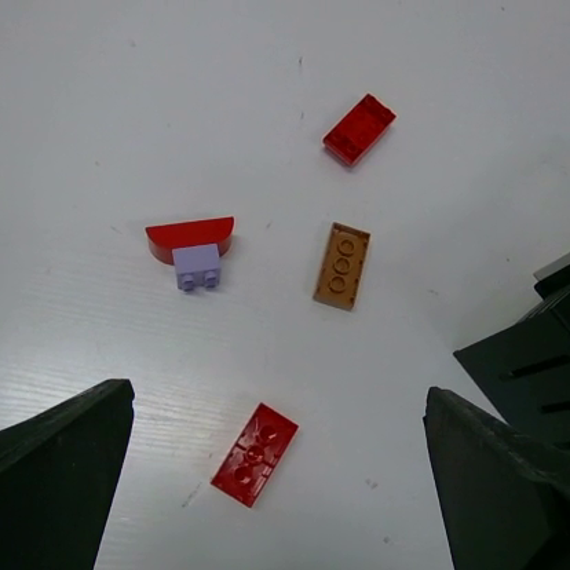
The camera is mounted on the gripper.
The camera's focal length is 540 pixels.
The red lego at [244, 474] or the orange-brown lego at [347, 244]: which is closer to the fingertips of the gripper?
red lego
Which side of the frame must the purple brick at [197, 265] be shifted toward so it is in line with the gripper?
right
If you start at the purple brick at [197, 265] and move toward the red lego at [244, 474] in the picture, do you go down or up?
down
